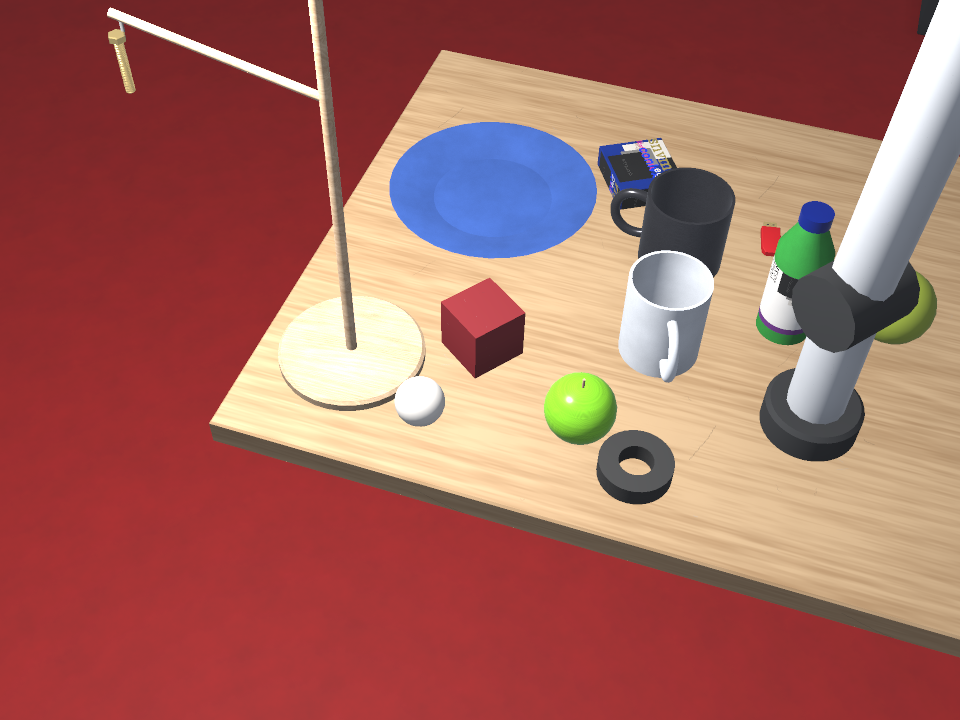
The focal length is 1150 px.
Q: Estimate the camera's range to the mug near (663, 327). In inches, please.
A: 41.5 in
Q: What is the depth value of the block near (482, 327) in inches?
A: 42.1 in
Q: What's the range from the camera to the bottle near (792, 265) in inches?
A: 41.8 in
